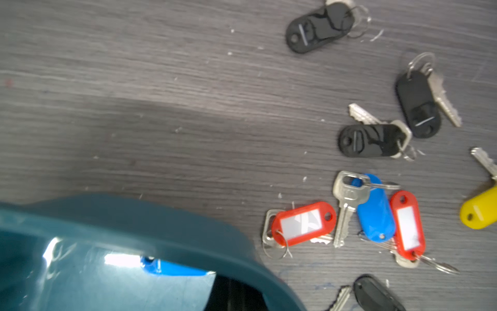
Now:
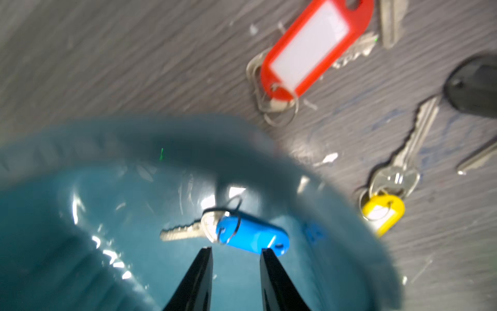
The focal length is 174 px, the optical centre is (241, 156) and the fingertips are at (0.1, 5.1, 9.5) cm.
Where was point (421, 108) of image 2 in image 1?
[342, 290]
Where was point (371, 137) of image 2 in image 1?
[313, 293]
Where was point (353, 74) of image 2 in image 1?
[316, 249]
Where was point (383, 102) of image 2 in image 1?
[325, 275]
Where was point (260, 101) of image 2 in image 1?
[264, 233]
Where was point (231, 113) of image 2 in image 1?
[243, 228]
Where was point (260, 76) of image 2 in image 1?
[272, 220]
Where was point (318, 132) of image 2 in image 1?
[286, 272]
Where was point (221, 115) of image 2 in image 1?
[237, 226]
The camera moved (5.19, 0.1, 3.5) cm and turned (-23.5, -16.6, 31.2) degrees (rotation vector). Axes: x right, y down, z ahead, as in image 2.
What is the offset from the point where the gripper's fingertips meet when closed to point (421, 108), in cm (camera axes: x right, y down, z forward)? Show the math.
Match in image 1: (342, 290)
Lens distortion: small, but non-square pixels can throw off triangulation
Depth by eye ≈ 7.8 cm
Right of the camera ≈ 8.1 cm
Down from the camera ≈ -2.0 cm
From the fingertips = (right, down, depth) - fingertips = (8.1, -2.0, 7.8) - (0.1, 5.1, 9.5) = (8.0, -7.1, -1.7) cm
Between the fingers? no
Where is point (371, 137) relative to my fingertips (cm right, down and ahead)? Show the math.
Match in image 1: (313, 293)
Lens distortion: small
Corrected for the turn = (313, 293) rotated by (23.5, 16.6, -31.2) degrees = (410, 153)
Shift in x = 410 - 371 = 39 px
Pixels from centre = 410 - 241 = 169 px
Depth = (focal length * move right - pixels from centre * move ahead) / shift = (174 * 5.19 - 169 * 3.5) / 39 = (903.06 - 591.5) / 39 = 311.56 / 39 = 8.0 cm
Right of the camera = (x - centre x) * depth / focal length = (371 - 241) * 8.0 / 174 = 6.0 cm
Down from the camera = (y - centre y) * depth / focal length = (137 - 156) * 8.0 / 174 = -0.9 cm
From the fingertips = (right, down, depth) - fingertips = (6.0, -0.9, 8.0) - (0.1, 5.1, 9.5) = (5.9, -6.0, -1.5) cm
Between the fingers? no
